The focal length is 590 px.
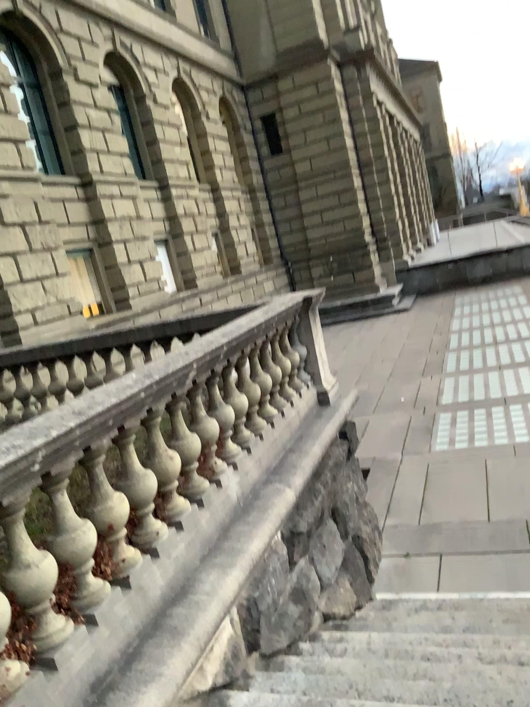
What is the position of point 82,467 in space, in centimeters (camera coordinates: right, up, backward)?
(-80, -53, -258)

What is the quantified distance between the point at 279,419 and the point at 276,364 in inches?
18.3

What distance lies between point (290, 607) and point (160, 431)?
1.45 metres

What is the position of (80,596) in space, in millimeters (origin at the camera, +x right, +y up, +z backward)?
(-766, -1045, -2443)

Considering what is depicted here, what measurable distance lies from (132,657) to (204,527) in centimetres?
89

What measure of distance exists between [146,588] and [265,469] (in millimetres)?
1550

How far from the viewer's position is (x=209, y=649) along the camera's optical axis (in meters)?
2.75

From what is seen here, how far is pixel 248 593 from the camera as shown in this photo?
128 inches

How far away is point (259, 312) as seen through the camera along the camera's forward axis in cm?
459

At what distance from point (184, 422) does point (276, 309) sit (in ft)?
5.26

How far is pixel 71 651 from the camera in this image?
2.29m

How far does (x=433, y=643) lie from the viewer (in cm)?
348

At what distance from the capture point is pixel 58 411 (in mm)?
2404

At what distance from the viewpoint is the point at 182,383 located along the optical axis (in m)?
3.39

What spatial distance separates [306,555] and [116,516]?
5.71ft

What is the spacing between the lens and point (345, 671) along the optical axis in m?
3.13

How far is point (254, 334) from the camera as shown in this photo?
4.35m

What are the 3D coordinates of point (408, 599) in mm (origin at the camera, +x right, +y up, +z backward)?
(1164, -2036, -4707)
